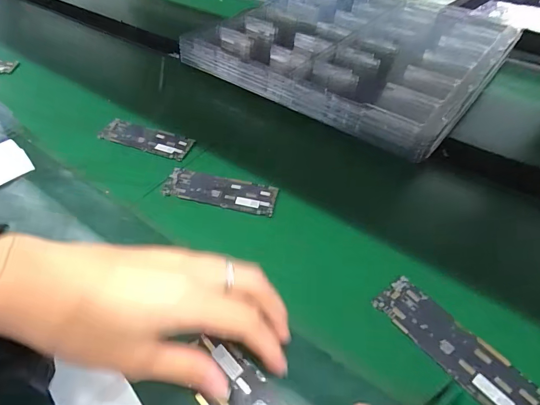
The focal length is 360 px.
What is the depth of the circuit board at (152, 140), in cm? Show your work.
Endpoints: (104, 127), (189, 151)
Real size ≈ 11.7 cm
Apparent size = √((189 − 104)² + (151 − 127)²) = 88 px
Distance = focal length × real size / apparent size = 360 × 11.7 / 88 = 47.9 cm
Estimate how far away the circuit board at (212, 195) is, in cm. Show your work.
Endpoints: (165, 180), (275, 202)
Real size ≈ 12.8 cm
Apparent size = √((275 − 165)² + (202 − 180)²) = 112 px
Distance = focal length × real size / apparent size = 360 × 12.8 / 112 = 41.1 cm
